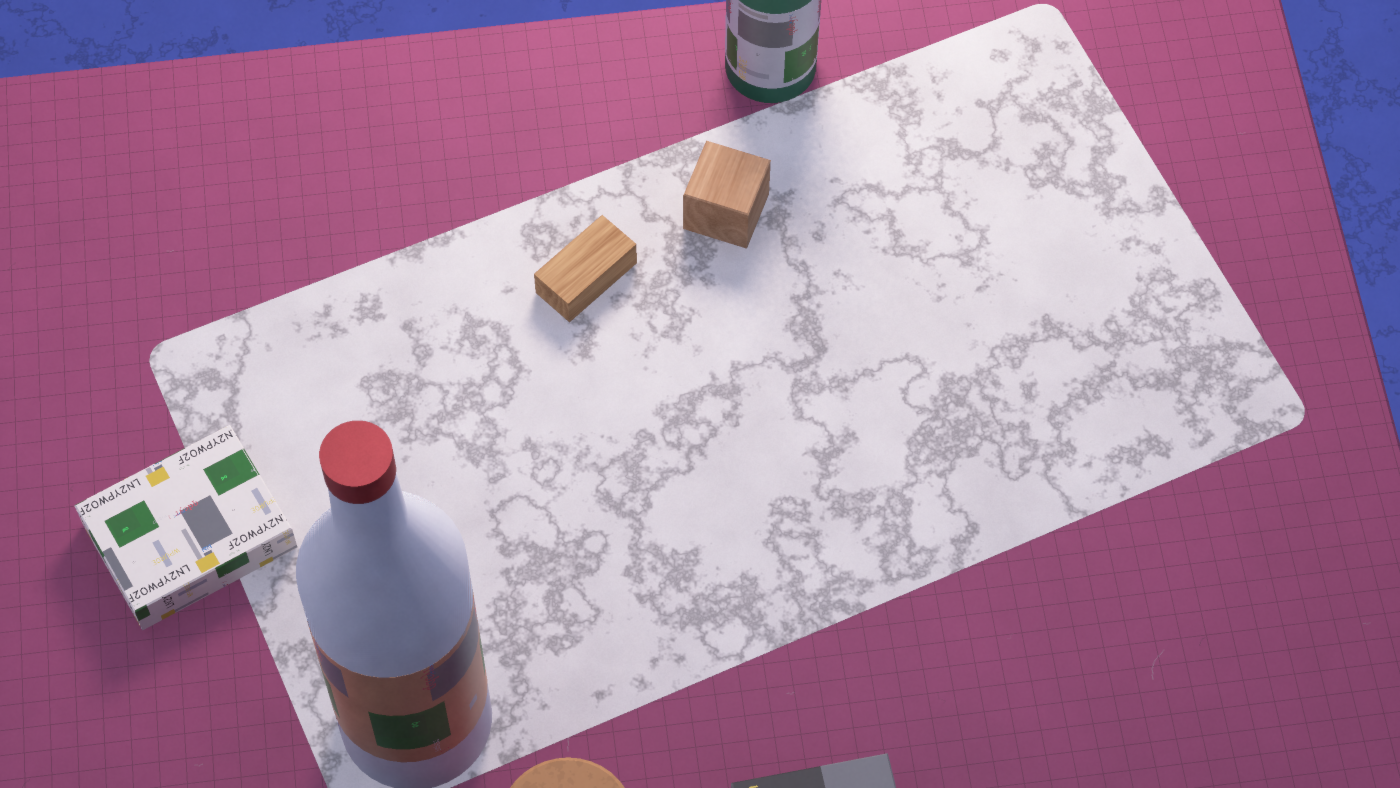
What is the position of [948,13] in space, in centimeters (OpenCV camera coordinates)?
(14.1, -21.6, 164.9)

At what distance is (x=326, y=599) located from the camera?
1263 mm

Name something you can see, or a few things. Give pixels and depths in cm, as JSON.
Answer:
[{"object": "bottle", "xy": [393, 619], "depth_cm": 126.1}, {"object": "box", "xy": [186, 527], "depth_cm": 147.3}]

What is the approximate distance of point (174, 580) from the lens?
1.46 metres

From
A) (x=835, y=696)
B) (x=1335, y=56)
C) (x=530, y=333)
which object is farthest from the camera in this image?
(x=1335, y=56)

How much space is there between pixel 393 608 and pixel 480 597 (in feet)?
0.75

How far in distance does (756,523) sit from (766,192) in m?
0.19

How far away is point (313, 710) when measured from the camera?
4.772ft

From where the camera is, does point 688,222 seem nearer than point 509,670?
No

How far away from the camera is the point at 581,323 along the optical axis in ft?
5.11

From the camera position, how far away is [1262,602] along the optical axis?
4.870 ft

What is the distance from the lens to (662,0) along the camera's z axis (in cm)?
245.8

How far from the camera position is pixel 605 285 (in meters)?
1.56

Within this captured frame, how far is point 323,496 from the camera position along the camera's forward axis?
1.51 metres

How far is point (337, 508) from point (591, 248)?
379mm

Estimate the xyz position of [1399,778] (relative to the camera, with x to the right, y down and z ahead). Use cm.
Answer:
(34.7, 19.0, 144.1)

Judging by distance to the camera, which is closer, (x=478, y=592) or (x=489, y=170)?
(x=478, y=592)

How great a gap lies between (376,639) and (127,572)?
244 mm
